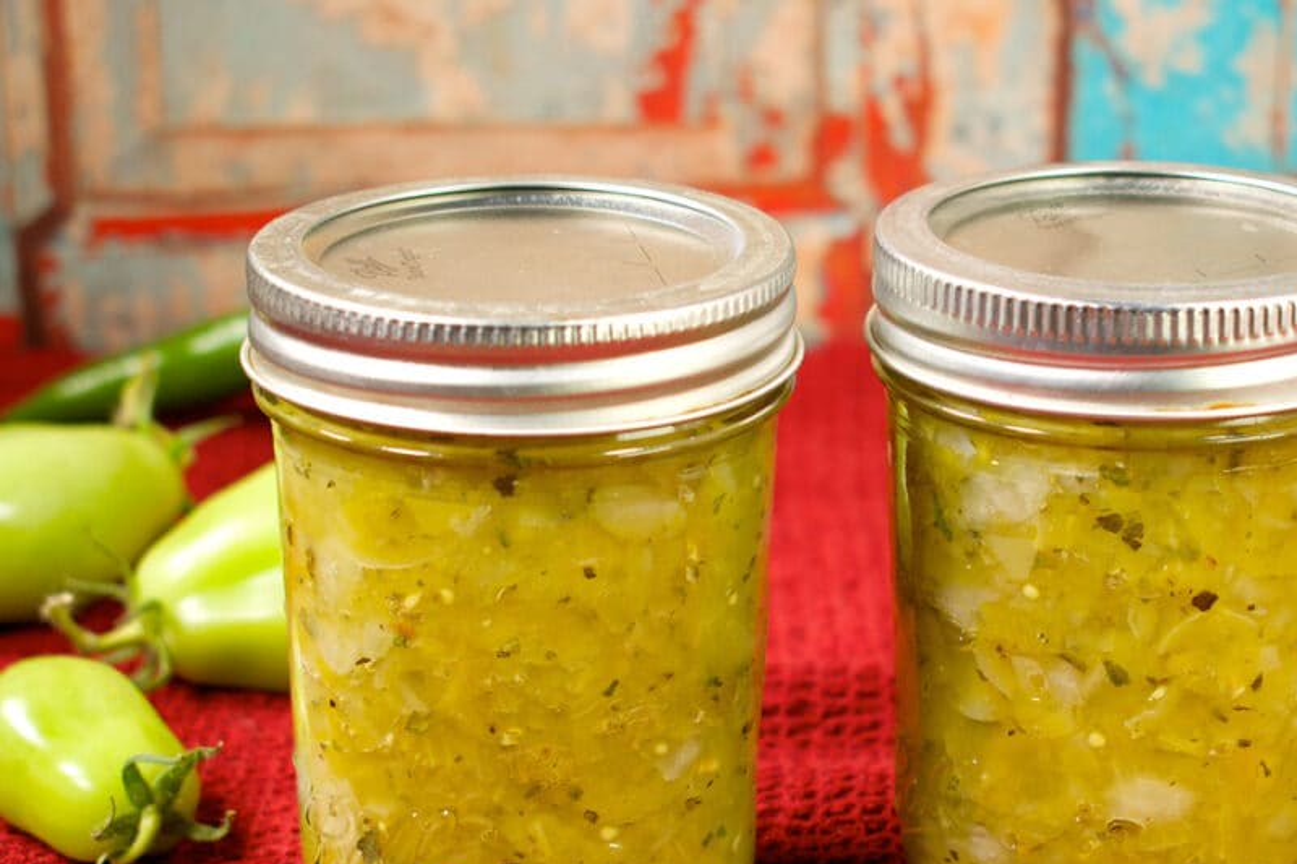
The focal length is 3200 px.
**wondering how long the silver metal jar lid at x=522, y=307 is
Give it in millimetres. No need to be exact. Answer in JSON.**
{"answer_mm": 71}

**Depth-wise, which is further back, the silver metal jar lid at x=522, y=307 or the green tomato stem at x=156, y=814? Answer in JSON.**
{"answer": "green tomato stem"}

